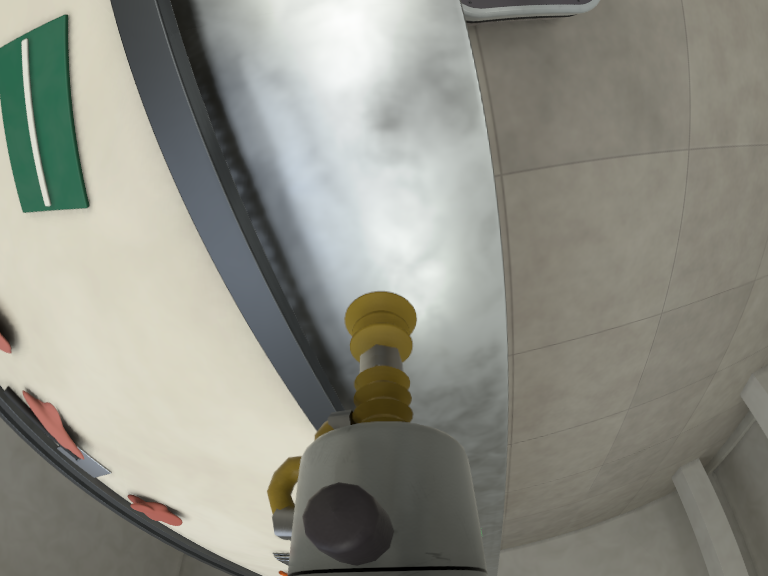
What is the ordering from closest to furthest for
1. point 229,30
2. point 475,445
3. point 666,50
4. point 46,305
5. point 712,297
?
point 229,30
point 46,305
point 475,445
point 666,50
point 712,297

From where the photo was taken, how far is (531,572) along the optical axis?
3.547m

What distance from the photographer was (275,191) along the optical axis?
1.012 ft

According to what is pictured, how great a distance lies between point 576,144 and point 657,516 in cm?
558.3

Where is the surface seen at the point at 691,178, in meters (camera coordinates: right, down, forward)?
(1.347, -0.480, 1.126)

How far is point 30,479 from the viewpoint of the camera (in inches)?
98.76

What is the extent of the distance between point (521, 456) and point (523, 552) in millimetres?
3081

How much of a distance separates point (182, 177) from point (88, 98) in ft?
0.438

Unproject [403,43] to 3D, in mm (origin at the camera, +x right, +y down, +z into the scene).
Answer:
(15, -192, 239)

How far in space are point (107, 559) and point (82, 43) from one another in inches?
250.89

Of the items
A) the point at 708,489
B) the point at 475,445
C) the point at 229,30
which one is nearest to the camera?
the point at 229,30

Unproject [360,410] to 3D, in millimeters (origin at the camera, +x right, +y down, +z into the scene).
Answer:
(-6, 31, 88)

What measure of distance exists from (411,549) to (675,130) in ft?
5.452

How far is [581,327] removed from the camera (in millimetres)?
1579

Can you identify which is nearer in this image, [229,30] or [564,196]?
[229,30]

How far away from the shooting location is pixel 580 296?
147.3cm

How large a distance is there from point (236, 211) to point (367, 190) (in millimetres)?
115

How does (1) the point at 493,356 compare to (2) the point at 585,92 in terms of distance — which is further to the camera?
(2) the point at 585,92

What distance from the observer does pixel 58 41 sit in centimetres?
16.7

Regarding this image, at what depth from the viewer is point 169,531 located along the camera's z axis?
841 millimetres

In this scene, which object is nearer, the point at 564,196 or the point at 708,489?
the point at 564,196

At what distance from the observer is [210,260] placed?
30.4cm

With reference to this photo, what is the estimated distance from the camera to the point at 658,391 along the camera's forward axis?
6.423 ft
